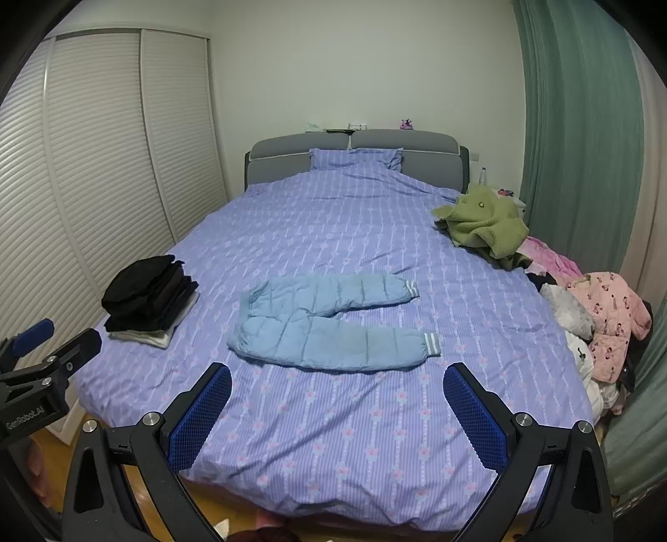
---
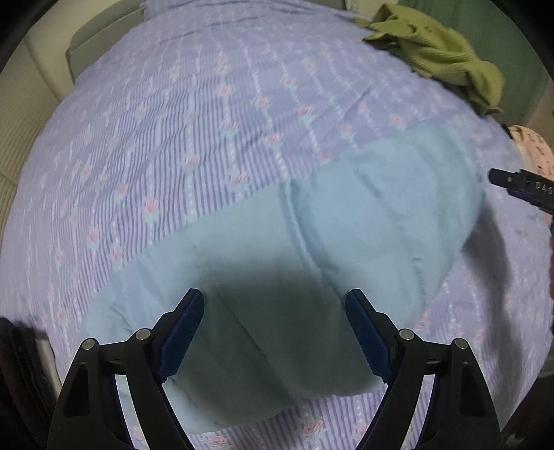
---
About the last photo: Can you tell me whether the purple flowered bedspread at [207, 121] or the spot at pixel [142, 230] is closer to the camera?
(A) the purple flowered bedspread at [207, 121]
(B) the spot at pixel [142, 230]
B
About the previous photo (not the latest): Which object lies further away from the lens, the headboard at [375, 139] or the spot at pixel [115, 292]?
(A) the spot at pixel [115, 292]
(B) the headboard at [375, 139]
B
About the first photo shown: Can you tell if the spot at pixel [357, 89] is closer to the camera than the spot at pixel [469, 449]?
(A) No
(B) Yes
A
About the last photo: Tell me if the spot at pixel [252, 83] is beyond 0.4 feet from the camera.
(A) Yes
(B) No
A
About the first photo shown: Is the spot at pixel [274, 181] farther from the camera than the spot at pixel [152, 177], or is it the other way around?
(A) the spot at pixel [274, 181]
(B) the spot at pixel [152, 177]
A
